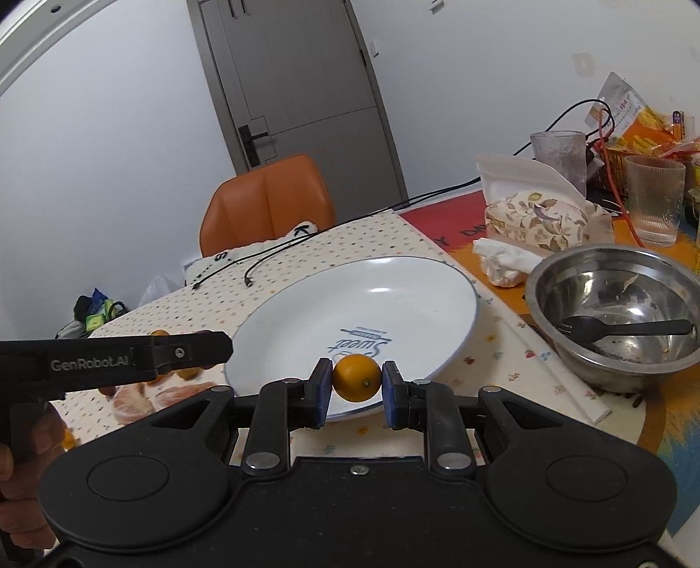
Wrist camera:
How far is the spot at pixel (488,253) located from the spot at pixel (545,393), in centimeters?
roughly 16.1 cm
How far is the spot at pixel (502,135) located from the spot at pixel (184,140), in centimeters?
roughly 156.8 cm
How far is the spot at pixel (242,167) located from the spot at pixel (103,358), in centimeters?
roughly 175.5 cm
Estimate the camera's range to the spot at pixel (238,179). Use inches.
roughly 39.9 in
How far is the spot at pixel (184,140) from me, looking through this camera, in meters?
roughly 1.473 m
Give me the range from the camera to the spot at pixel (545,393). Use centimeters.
roughly 17.7 cm
